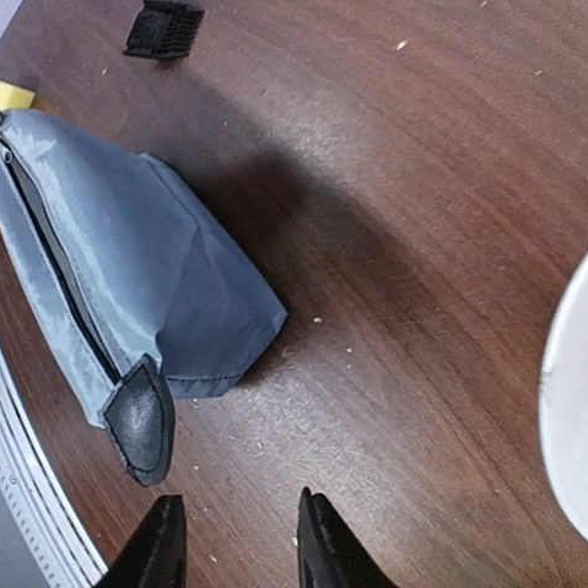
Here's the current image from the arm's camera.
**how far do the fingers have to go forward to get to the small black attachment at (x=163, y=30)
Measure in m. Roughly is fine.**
0.26 m.

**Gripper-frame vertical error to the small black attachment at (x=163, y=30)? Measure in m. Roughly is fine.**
Up: 0.16 m.

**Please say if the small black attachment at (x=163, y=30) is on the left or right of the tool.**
Left.

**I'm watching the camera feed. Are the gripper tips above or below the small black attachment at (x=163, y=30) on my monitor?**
Below.

